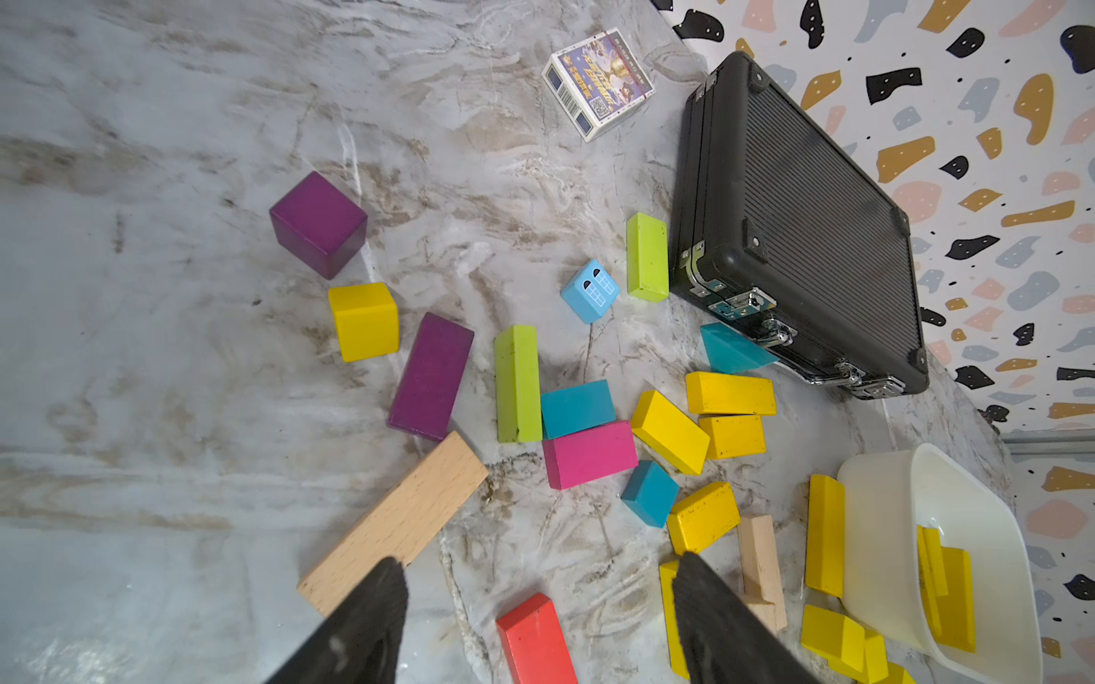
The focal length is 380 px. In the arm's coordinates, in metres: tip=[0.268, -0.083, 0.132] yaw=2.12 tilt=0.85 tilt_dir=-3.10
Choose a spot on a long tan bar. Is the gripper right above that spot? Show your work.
Long tan bar: at (402, 520)
Spot straight below the gripper: (432, 517)
Gap right in the image: about -0.014 m
Gap up in the image: about 0.000 m
Image right, in the arm's axes = (cos(yaw), sin(yaw)) = (cos(2.12), sin(2.12)) = (-0.522, 0.853)
Image up, in the arm's axes = (-sin(yaw), cos(yaw)) = (-0.853, -0.522)
Move = gap right * image right + gap up * image up = -0.014 * (-0.522, 0.853) + 0.000 * (-0.853, -0.522) = (0.007, -0.012) m
Goal = tip + move = (0.268, -0.083) + (0.007, -0.012) = (0.275, -0.095) m
Distance to move = sqrt(0.007^2 + (-0.012)^2) = 0.014 m
Lined up (within 0.02 m)? 0.014 < 0.02, so yes
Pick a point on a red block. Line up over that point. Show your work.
Red block: at (534, 640)
Spot straight below the gripper: (432, 517)
Gap right in the image: about 0.055 m
Gap up in the image: about -0.058 m
Image right, in the arm's axes = (cos(yaw), sin(yaw)) = (cos(2.12), sin(2.12)) = (-0.522, 0.853)
Image up, in the arm's axes = (-sin(yaw), cos(yaw)) = (-0.853, -0.522)
Move = gap right * image right + gap up * image up = 0.055 * (-0.522, 0.853) + (-0.058) * (-0.853, -0.522) = (0.021, 0.077) m
Goal = tip + move = (0.268, -0.083) + (0.021, 0.077) = (0.289, -0.006) m
Distance to move = sqrt(0.021^2 + 0.077^2) = 0.080 m
Lined up before moving (within 0.02 m)? 0.080 >= 0.02, so no
